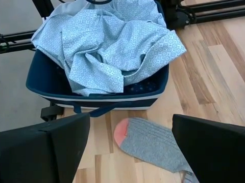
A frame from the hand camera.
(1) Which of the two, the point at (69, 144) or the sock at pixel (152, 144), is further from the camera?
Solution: That would be the sock at pixel (152, 144).
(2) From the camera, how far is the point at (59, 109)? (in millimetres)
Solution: Somewhere near 431mm.
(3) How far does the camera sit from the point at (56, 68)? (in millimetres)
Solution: It's about 411mm away.
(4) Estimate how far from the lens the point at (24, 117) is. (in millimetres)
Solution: Approximately 1356mm.
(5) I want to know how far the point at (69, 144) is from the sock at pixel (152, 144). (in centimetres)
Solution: Straight line: 32.6cm.
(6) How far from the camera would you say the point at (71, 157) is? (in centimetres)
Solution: Maybe 8.0cm.
